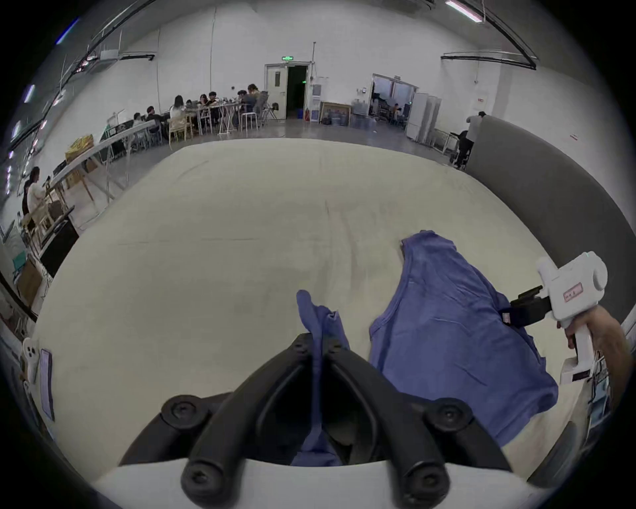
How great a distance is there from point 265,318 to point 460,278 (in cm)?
29.2

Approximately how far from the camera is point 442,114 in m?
4.779

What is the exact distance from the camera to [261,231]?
1.112 feet

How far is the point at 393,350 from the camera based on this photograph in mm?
204

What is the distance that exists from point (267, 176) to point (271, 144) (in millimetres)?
441

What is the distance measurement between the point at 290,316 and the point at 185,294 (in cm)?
16.0

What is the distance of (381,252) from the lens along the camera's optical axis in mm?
326

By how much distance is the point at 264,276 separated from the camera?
268 millimetres

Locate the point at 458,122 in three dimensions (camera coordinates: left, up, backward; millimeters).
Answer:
(-5597, 5305, -4861)

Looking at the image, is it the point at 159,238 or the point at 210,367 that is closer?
the point at 210,367

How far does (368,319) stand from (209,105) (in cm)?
546.8

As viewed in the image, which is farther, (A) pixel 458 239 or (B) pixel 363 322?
(A) pixel 458 239

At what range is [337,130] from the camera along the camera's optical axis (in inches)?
176.89

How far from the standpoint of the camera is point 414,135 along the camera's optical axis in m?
5.078

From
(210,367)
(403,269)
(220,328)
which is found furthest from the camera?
(403,269)

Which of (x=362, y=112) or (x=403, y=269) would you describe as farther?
(x=362, y=112)

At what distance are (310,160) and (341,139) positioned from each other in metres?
3.867

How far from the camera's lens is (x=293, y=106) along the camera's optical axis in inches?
210.92

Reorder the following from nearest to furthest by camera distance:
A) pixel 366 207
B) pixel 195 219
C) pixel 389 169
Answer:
pixel 195 219, pixel 366 207, pixel 389 169

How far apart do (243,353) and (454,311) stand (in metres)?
0.310

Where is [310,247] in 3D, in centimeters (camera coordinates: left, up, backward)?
(1.4, 1.4, -32.0)

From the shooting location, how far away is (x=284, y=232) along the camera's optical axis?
341mm

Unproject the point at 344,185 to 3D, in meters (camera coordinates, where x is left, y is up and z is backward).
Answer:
(-0.075, 0.201, -0.510)
